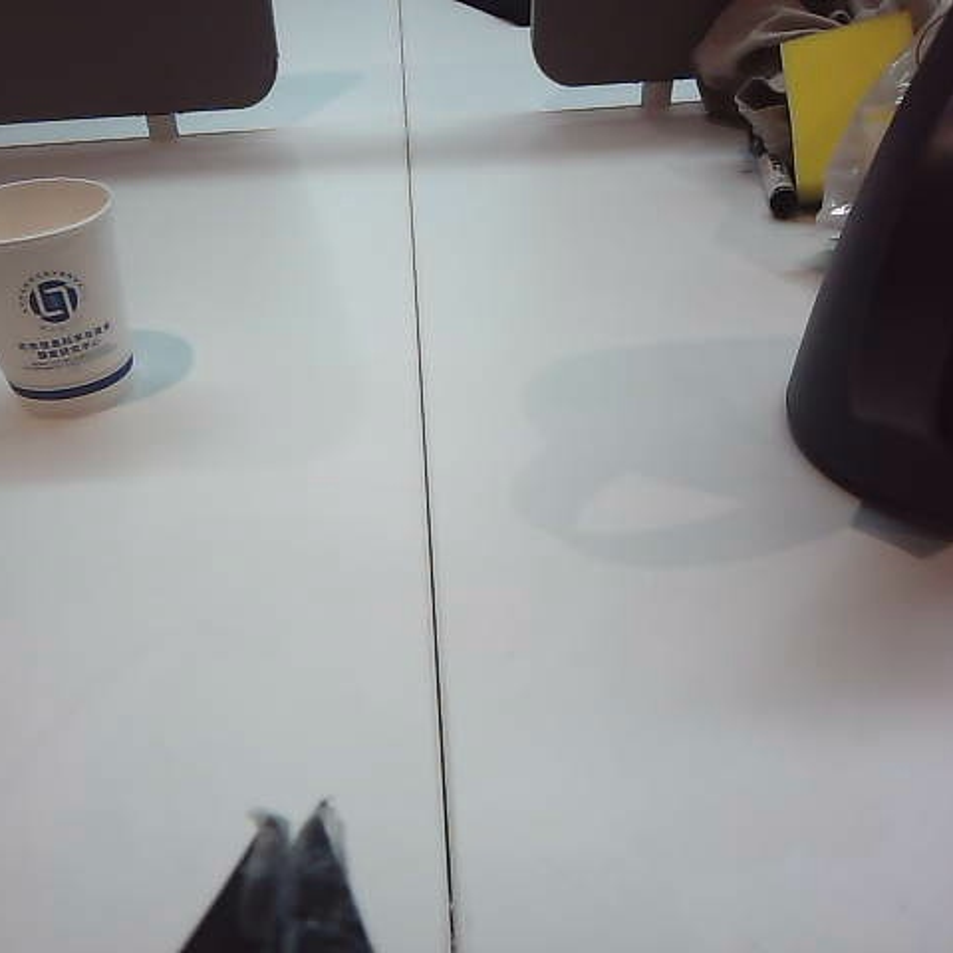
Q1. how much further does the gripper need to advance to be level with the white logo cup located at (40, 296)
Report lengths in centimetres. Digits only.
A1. 27.7

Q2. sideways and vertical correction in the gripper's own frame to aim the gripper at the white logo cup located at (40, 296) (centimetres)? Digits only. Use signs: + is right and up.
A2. (-13.2, -4.6)

